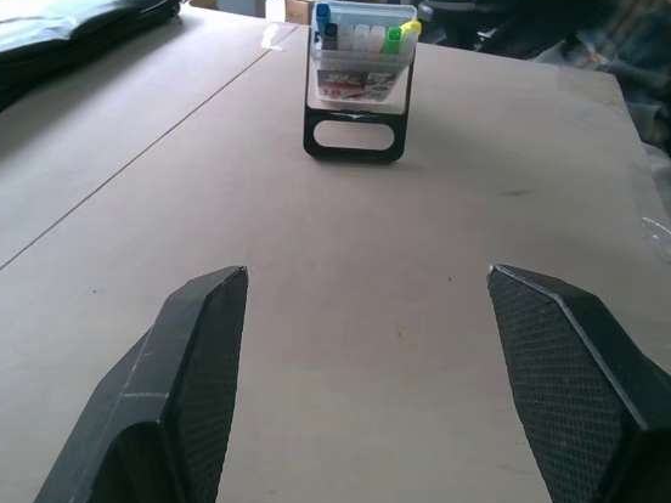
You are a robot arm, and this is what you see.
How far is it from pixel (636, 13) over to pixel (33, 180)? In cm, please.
approximately 100.4 centimeters
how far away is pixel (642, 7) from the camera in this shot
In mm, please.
approximately 865 millimeters
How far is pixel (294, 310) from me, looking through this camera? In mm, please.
approximately 246 millimeters
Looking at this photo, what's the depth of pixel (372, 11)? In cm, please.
approximately 30.3 centimeters
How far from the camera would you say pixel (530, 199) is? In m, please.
approximately 0.334 meters
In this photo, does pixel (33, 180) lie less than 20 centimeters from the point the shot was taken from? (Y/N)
N
